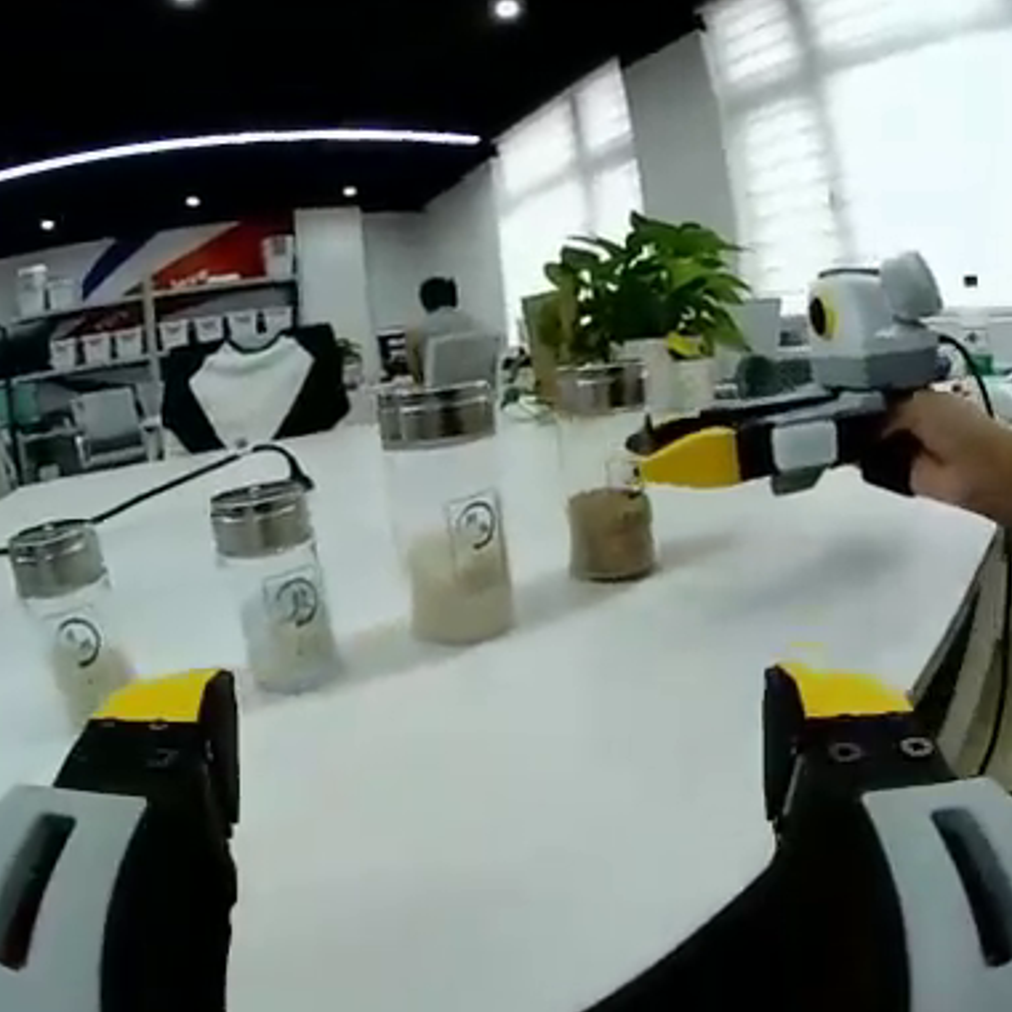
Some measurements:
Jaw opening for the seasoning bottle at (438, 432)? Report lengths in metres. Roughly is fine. About 0.05 m
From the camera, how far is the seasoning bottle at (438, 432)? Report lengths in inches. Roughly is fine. About 10 in
